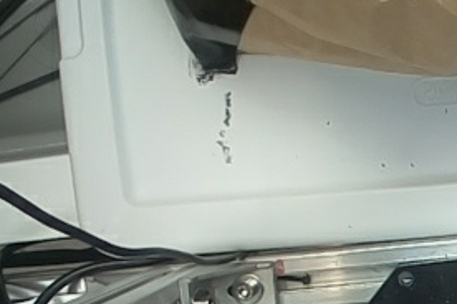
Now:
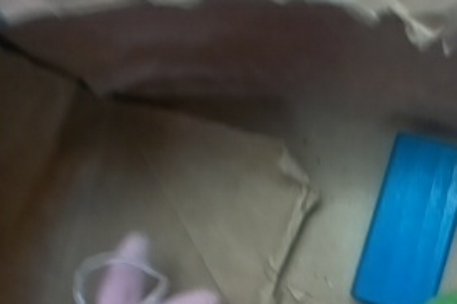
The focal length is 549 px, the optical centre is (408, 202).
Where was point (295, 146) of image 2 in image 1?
out of view
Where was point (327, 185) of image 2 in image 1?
out of view
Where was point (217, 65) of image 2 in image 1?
out of view
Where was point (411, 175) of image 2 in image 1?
out of view
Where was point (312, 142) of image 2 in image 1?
out of view
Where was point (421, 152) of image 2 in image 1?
out of view
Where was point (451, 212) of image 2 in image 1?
out of view
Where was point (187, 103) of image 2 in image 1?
out of view
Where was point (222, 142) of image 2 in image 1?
out of view
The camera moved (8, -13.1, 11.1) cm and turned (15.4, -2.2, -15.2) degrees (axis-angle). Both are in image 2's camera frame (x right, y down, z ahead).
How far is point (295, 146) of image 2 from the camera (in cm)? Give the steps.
Same point in image 1: out of view, so can't triangulate
Estimated depth ~ 21.5 cm
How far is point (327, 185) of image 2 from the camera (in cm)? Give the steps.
Same point in image 1: out of view, so can't triangulate
Estimated depth ~ 21.2 cm
